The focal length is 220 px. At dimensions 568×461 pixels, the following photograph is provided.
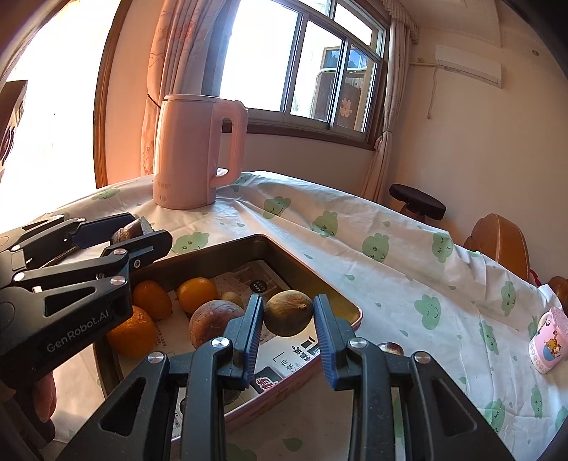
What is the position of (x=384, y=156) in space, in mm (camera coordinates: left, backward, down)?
(-1015, -1952, -908)

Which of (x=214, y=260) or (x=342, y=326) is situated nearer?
(x=342, y=326)

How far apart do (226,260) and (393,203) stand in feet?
7.351

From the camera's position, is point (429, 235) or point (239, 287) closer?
point (239, 287)

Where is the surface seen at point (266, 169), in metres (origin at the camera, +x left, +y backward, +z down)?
(0.129, -1.343, -0.483)

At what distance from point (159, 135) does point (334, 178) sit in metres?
1.697

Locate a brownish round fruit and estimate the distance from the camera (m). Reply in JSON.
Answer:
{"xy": [215, 321], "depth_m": 0.139}

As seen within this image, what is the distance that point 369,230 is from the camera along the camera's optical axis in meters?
0.336

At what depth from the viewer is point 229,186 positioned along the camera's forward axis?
17.56 inches

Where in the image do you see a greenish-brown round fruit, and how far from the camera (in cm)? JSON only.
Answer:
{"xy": [288, 312], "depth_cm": 11.1}

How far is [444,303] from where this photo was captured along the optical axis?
250 mm

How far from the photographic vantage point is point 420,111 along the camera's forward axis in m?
1.720

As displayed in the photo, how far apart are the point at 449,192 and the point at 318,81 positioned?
5.512 ft

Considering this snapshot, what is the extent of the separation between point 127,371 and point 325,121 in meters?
1.898

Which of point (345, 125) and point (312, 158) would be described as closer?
point (312, 158)

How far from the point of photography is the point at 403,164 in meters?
2.072

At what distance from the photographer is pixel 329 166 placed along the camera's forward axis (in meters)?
1.711

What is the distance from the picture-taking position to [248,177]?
438mm

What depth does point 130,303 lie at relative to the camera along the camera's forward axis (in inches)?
2.86
